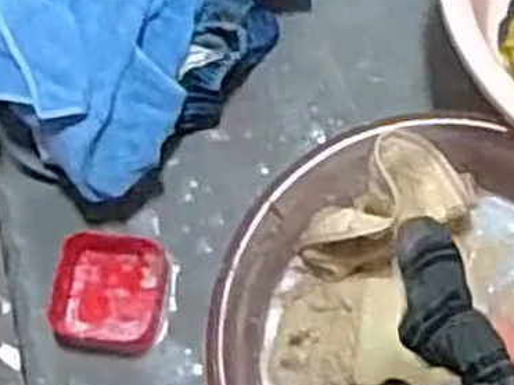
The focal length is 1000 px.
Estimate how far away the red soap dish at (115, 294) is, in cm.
87.7
